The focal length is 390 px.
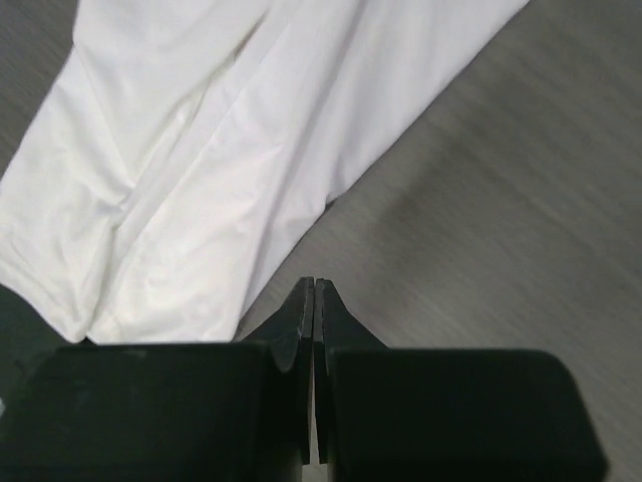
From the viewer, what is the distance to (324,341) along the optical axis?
0.085 m

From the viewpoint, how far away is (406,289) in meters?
0.244

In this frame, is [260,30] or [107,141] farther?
[107,141]

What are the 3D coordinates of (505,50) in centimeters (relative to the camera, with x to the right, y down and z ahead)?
(9.7, -10.1, 20.8)

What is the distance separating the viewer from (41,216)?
0.288 meters

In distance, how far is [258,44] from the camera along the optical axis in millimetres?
230

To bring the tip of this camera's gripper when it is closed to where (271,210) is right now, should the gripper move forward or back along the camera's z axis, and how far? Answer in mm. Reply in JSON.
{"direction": "forward", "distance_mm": 91}

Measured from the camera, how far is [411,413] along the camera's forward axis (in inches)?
1.22

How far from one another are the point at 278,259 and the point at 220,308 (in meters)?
0.054

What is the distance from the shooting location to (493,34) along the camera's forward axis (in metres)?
0.204

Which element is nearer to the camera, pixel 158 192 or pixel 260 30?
pixel 260 30

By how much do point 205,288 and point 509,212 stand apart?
0.646 ft

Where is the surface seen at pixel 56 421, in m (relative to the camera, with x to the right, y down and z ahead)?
(-0.021, 0.014, 0.031)

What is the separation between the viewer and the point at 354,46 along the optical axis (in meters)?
0.218

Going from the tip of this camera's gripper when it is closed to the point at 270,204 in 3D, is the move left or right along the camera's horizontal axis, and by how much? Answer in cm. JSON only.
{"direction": "left", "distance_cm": 2.9}

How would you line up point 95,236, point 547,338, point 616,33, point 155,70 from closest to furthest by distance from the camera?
point 616,33 < point 547,338 < point 155,70 < point 95,236

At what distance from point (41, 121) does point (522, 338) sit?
35.2 cm

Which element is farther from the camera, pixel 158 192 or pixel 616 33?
pixel 158 192

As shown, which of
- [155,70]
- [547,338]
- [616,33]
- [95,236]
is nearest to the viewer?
[616,33]

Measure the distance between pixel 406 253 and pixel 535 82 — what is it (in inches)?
4.55

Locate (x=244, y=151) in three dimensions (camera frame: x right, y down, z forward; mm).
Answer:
(-48, -55, 242)

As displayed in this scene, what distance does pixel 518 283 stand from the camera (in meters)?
0.228

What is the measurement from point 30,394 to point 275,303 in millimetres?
238

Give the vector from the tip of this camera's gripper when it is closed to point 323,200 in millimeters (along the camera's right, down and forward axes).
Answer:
(3, -42, 83)

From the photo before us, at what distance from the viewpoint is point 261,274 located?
25.8 cm

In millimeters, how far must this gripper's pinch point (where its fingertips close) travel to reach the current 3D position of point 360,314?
113

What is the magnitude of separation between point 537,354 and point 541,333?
0.748 ft
